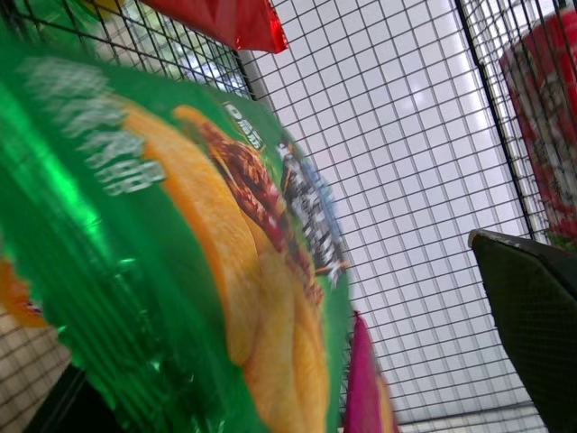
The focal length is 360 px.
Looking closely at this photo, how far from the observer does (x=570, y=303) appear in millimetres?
62

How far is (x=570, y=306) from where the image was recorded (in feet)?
0.204

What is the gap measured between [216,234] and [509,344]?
2.86 inches

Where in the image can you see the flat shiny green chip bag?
[180, 271]

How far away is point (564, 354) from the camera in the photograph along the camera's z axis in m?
0.063

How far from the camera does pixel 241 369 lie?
70mm

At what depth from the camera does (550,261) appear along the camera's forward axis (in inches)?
2.70

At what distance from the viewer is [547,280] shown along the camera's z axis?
6.7cm

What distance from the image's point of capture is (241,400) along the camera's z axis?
0.067 m

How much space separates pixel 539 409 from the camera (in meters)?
0.071

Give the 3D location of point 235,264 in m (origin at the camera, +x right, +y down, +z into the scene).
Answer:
(-0.010, 0.010, 0.073)

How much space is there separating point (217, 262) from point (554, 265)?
0.065 metres

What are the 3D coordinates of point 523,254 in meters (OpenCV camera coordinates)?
(0.052, 0.008, 0.075)
